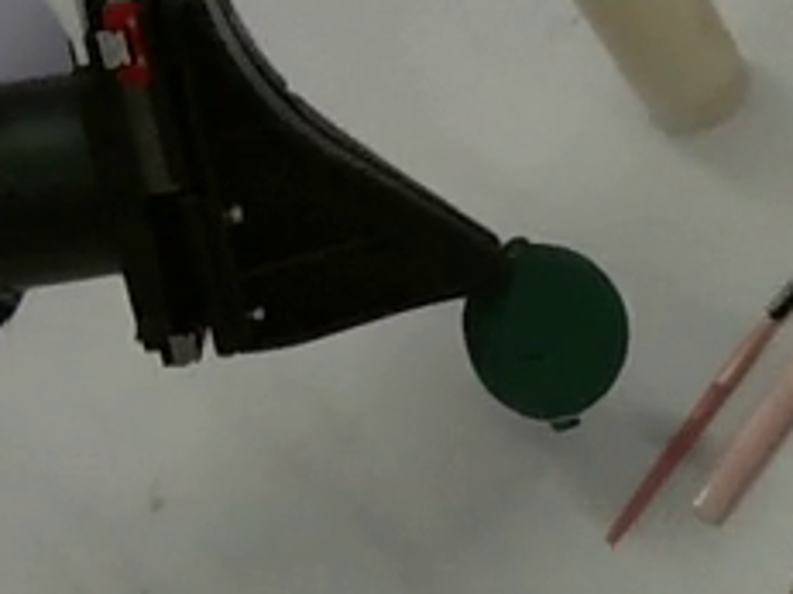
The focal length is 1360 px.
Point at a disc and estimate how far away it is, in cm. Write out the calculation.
Location: (547, 331)
Endpoints: (484, 289), (617, 381)
Apparent size = √((617 - 484)² + (381 - 289)²) = 162 px
Physical size ≈ 4.8 cm
Distance from the camera = focal length · physical size / apparent size = 1360 · 4.8 / 162 = 40.3 cm
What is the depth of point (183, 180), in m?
0.351
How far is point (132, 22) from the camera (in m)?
0.328
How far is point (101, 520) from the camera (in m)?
0.586
